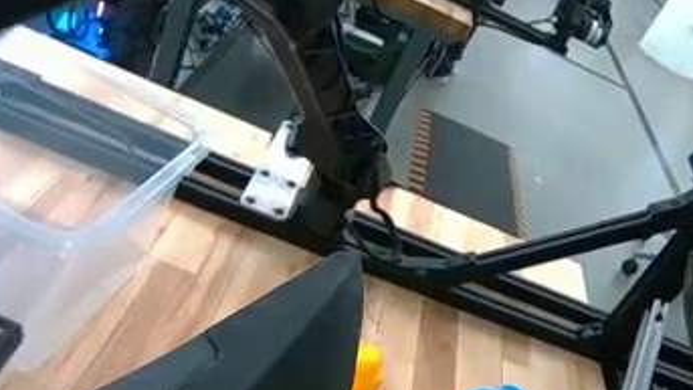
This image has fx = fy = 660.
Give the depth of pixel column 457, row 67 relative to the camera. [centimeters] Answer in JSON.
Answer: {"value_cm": 369.1}
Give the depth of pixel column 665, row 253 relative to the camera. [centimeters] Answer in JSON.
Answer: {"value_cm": 64.6}
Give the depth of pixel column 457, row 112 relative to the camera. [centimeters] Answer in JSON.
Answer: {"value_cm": 325.6}
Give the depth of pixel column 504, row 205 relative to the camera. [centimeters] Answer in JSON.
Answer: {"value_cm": 271.1}
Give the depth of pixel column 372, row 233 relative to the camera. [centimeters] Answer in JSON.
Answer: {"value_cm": 75.2}
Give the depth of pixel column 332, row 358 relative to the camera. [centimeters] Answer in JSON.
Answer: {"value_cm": 9.0}
